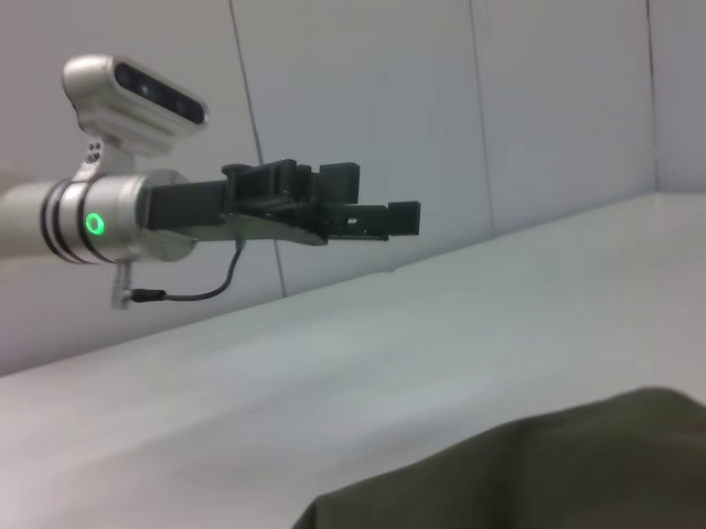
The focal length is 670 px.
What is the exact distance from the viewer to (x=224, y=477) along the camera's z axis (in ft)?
1.466

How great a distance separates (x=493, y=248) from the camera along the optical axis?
1026 mm

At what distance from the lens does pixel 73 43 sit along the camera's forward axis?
2.604ft

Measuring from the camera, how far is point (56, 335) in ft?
2.676

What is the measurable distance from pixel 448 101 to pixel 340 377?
600 millimetres

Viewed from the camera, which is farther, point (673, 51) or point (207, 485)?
point (673, 51)

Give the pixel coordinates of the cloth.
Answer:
(519, 474)

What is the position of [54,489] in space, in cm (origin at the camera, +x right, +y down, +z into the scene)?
(-21.2, 15.5, 47.0)

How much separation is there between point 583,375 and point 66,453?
402 mm

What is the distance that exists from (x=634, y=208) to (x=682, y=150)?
0.578 ft

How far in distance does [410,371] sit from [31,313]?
49.2 cm

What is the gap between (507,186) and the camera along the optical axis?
1121 mm

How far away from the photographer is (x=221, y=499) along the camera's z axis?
1.379ft

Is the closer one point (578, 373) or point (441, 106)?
point (578, 373)

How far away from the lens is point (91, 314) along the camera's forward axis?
83.2 cm

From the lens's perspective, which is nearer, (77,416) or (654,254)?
(77,416)

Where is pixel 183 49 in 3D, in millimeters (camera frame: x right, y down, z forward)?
(-222, -276, 853)

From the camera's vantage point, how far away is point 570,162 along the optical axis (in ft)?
3.879
